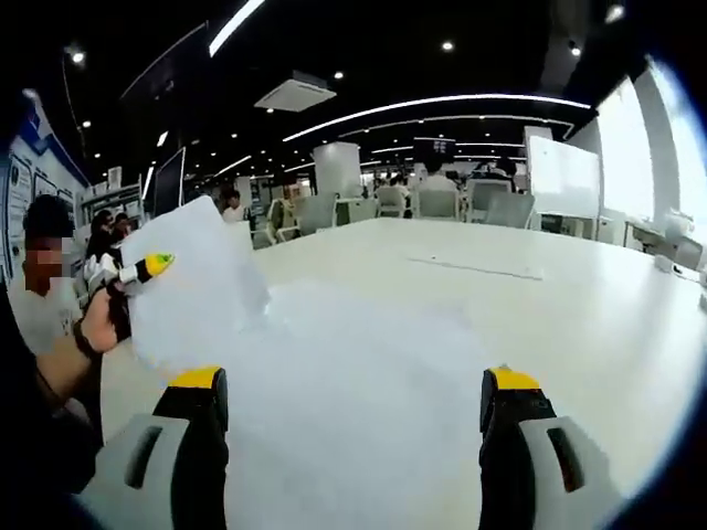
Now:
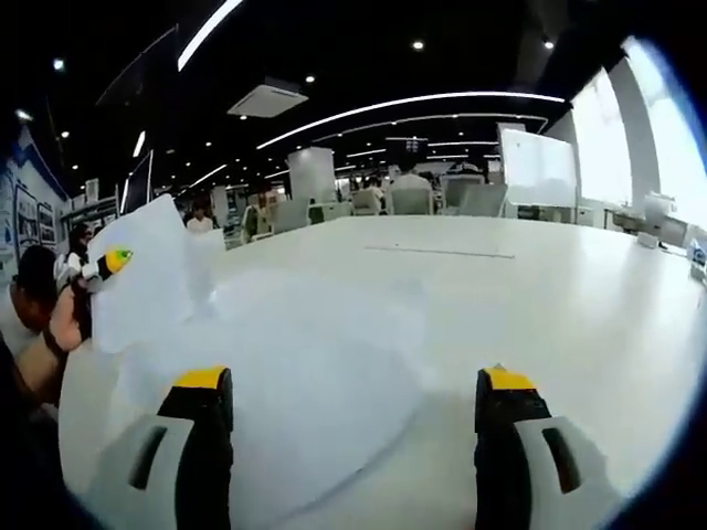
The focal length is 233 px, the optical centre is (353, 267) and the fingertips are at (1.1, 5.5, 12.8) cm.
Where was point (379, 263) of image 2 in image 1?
[417, 278]
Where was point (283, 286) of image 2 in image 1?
[329, 299]
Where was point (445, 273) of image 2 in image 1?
[479, 292]
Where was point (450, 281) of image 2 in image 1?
[483, 301]
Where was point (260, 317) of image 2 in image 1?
[314, 332]
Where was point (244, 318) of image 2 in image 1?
[298, 333]
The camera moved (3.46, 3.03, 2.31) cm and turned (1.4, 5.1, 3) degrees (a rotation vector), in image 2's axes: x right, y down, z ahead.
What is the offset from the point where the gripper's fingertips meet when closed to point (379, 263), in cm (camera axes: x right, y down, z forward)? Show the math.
Match in image 1: (417, 278)
Lens distortion: small
With the camera's turn undone = (417, 278) rotated by (-1.4, -5.1, -3) degrees = (396, 281)
Parallax in y = 281 - 263 = 18 px
Pixels from centre = 281 - 267 = 14 px
Depth = (focal length × move down - pixels from centre × move ahead) / parallax = (233 × 3.03 - 14 × 2.31) / 18 = (705.99 - 32.34) / 18 = 673.65 / 18 = 37.4 cm
Right of the camera = (x - centre x) × depth / focal length = (379 - 353) × 37.4 / 233 = 4.2 cm
Down from the camera = (y - centre y) × depth / focal length = (263 - 267) × 37.4 / 233 = -0.6 cm
From the fingertips = (right, down, depth) - fingertips = (4.2, -0.6, 37.4) - (1.1, 5.5, 12.8) = (3.1, -6.1, 24.6) cm
Is that point where the fingertips would close? no
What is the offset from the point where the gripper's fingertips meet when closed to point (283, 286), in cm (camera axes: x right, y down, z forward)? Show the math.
Match in image 1: (329, 299)
Lens distortion: too large to triangulate
Depth ≈ 32.5 cm
Right of the camera ≈ -10.2 cm
Down from the camera ≈ 2.7 cm
From the fingertips = (right, down, depth) - fingertips = (-10.2, 2.7, 32.5) - (1.1, 5.5, 12.8) = (-11.3, -2.8, 19.7) cm
Is that point where the fingertips would close? no
